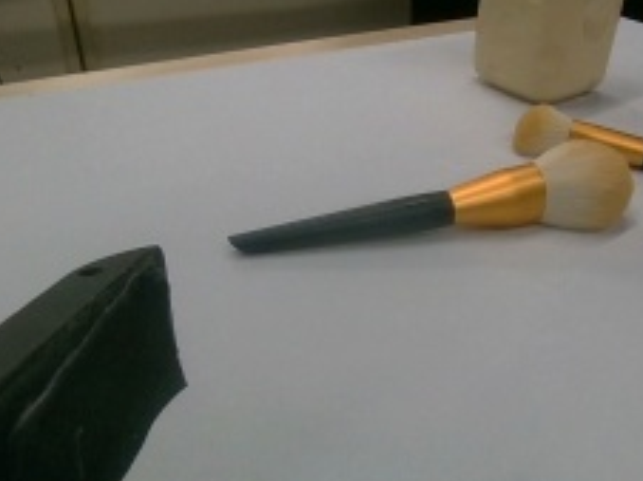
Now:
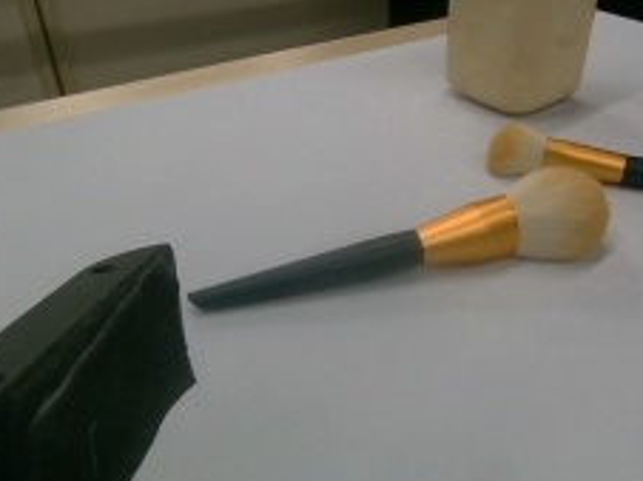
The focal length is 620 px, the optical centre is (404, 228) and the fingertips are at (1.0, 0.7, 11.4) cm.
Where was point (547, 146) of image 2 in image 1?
[573, 128]
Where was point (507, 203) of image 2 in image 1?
[536, 170]
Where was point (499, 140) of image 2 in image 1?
[526, 121]
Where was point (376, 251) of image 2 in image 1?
[409, 208]
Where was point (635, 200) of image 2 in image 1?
out of view
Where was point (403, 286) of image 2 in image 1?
[433, 243]
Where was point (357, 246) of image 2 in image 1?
[389, 203]
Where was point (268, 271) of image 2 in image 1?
[302, 222]
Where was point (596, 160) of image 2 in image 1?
[619, 143]
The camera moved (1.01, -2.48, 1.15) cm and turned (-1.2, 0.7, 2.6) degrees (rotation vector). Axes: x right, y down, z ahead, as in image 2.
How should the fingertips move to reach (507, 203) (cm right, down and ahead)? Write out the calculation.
In image 1: (536, 170)
Lens distortion: small
With the camera's turn undone = (536, 170) rotated by (1.2, -0.7, -2.6) degrees = (525, 151)
Parallax in y = 151 - 203 = -52 px
Pixels from centre = 151 - 228 = -77 px
Depth = (focal length · move down - pixels from centre · move ahead) / parallax = (620 · (-2.48) - (-77) · 1.15) / (-52) = (-1537.6 - (-88.55)) / (-52) = -1449.05 / (-52) = 27.9 cm
Right of the camera = (x - centre x) · depth / focal length = (507 - 404) · 27.9 / 620 = 4.6 cm
Down from the camera = (y - centre y) · depth / focal length = (203 - 228) · 27.9 / 620 = -1.1 cm
Offset = (right, down, depth) - fingertips = (4.6, -1.1, 27.9) - (1.0, 0.7, 11.4) = (3.6, -1.8, 16.5) cm
Between the fingers? no
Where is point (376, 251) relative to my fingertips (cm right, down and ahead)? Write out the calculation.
In image 1: (409, 208)
Lens distortion: small
With the camera's turn undone = (409, 208) rotated by (1.2, -0.7, -2.6) degrees = (400, 195)
Parallax in y = 195 - 251 = -56 px
Pixels from centre = 195 - 228 = -33 px
Depth = (focal length · move down - pixels from centre · move ahead) / parallax = (620 · (-2.48) - (-33) · 1.15) / (-56) = (-1537.6 - (-37.95)) / (-56) = -1499.65 / (-56) = 26.8 cm
Right of the camera = (x - centre x) · depth / focal length = (376 - 404) · 26.8 / 620 = -1.2 cm
Down from the camera = (y - centre y) · depth / focal length = (251 - 228) · 26.8 / 620 = 1.0 cm
Offset = (right, down, depth) - fingertips = (-1.2, 1.0, 26.8) - (1.0, 0.7, 11.4) = (-2.2, 0.3, 15.4) cm
Between the fingers? no
